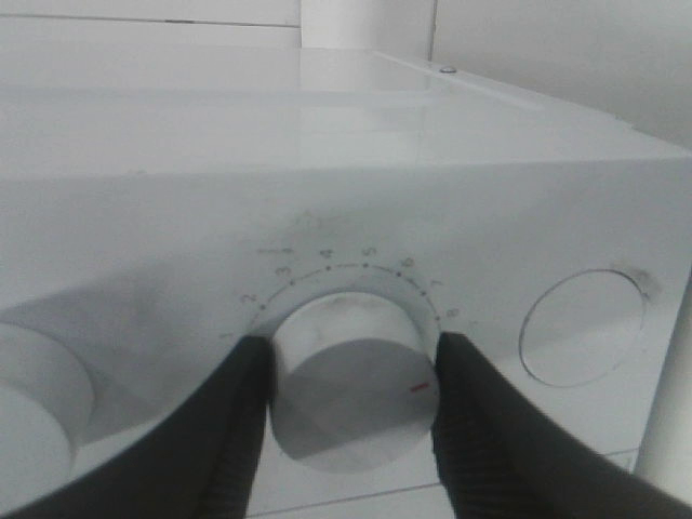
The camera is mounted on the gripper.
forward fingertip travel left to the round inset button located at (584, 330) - 2 centimeters.
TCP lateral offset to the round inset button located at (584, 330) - 6 centimeters to the right.
